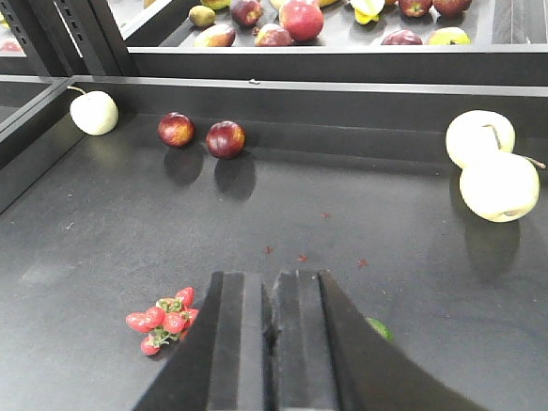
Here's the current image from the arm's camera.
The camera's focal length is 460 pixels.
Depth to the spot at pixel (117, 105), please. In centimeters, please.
95.0 cm.
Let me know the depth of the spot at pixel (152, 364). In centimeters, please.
52.5 cm.
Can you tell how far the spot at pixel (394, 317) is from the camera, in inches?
20.2 in.
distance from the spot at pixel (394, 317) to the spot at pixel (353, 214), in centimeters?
16.4 cm.
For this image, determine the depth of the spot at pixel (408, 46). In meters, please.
0.776 m.
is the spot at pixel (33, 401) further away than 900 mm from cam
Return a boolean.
False
